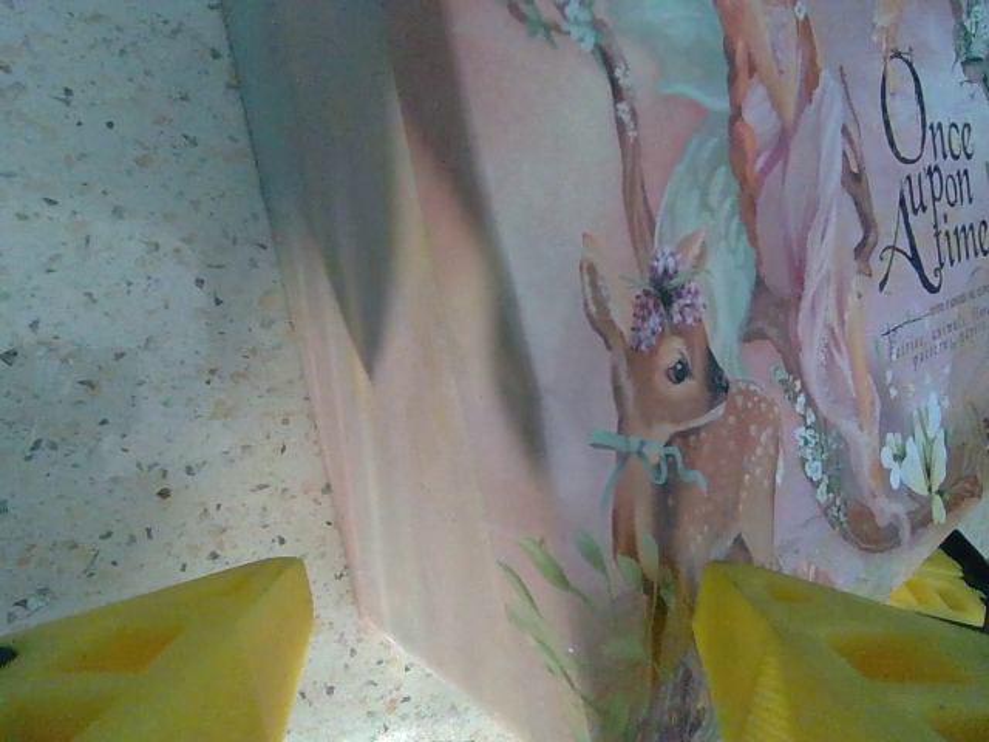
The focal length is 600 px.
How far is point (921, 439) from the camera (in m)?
0.146
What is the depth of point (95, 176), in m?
0.120
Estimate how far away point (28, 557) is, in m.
0.112
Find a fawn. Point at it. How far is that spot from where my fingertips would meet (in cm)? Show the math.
Where the fingertips would meet: at (502, 591), depth ≈ 9.3 cm
Fawn: at (677, 401), depth ≈ 9.0 cm
Ahead = object depth - fingertip depth = 9.0 - 9.3 = -0.3 cm
Right of the fingertips ≈ 2.6 cm
Down from the fingertips ≈ -3.0 cm
Total distance = sqrt(ahead^2 + right^2 + down^2) = sqrt((-0.3)^2 + 2.6^2 + (-3.0)^2) = 4.0 cm
